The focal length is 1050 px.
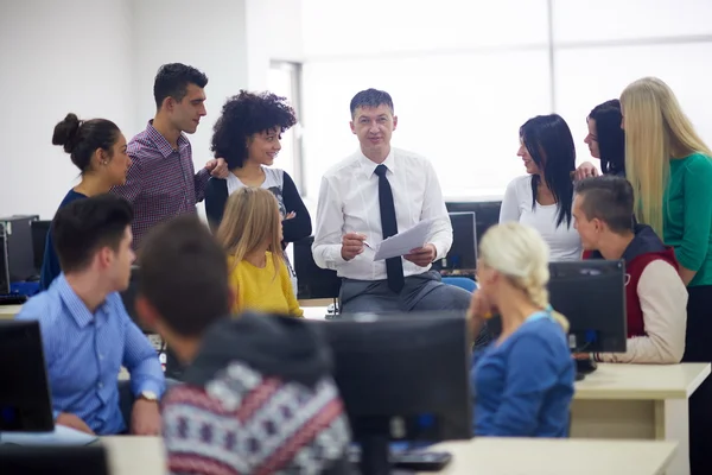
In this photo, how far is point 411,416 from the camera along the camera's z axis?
2.30m

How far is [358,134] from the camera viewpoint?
15.8ft

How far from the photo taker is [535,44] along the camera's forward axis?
873 centimetres

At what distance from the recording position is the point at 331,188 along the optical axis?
4.77m

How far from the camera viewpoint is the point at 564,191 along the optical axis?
4.61 meters

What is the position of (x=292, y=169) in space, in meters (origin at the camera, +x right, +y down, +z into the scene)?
(-0.56, -0.61, 9.30)

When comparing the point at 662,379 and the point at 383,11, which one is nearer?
the point at 662,379

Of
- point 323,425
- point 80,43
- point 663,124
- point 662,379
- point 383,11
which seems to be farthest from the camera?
point 383,11

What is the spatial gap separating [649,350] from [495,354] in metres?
1.14

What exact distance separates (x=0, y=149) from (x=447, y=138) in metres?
3.77

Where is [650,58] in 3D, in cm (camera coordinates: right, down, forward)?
(238, -144, 845)

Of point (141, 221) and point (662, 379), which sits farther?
point (141, 221)

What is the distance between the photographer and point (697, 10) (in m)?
8.30

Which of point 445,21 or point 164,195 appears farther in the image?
point 445,21

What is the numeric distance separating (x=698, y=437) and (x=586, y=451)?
171cm

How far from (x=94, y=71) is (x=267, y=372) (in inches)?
266

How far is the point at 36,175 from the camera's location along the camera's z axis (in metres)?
7.28

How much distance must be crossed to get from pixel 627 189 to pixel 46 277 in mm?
2225

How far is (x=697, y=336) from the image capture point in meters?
4.14

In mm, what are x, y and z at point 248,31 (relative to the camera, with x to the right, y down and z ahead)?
(-834, -1599, 8117)

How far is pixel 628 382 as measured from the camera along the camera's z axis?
3.43m

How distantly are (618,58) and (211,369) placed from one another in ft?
24.7

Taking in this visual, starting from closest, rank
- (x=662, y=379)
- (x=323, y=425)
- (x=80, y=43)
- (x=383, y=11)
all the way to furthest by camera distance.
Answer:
1. (x=323, y=425)
2. (x=662, y=379)
3. (x=80, y=43)
4. (x=383, y=11)
